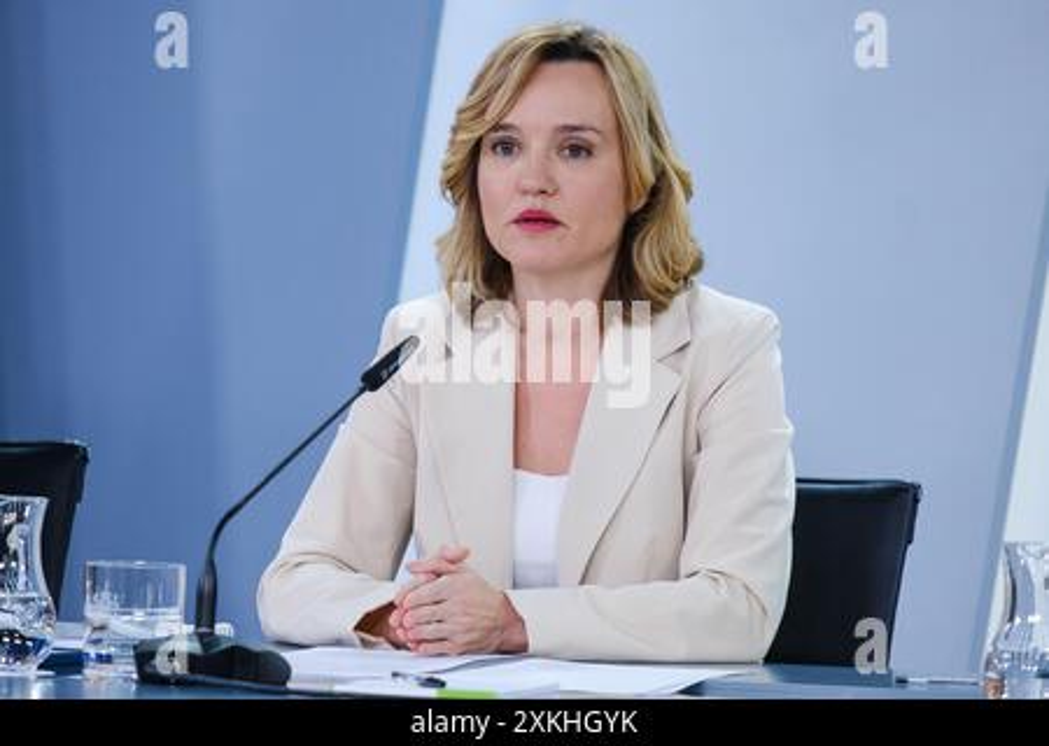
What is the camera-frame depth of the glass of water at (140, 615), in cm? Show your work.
Edges: (133, 560), (133, 678)
Physical span across the view ≈ 9.3 cm
Span in pixels = 678 - 560 = 118 px
Focal length ≈ 6650 px
Depth = focal length · physical span / span in pixels = 6650 · 9.3 / 118 = 524.1 cm
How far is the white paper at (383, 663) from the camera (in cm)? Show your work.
Edges: (284, 657), (509, 657)
Physical span across the view ≈ 18.1 cm
Span in pixels = 509 - 284 = 225 px
Depth = focal length · physical span / span in pixels = 6650 · 18.1 / 225 = 535.0 cm
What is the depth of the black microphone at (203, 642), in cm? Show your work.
Edges: (414, 335), (183, 684)
Physical span across the view ≈ 32.8 cm
Span in pixels = √((414 - 183)² + (684 - 335)²) = 419 px
Depth = focal length · physical span / span in pixels = 6650 · 32.8 / 419 = 520.6 cm
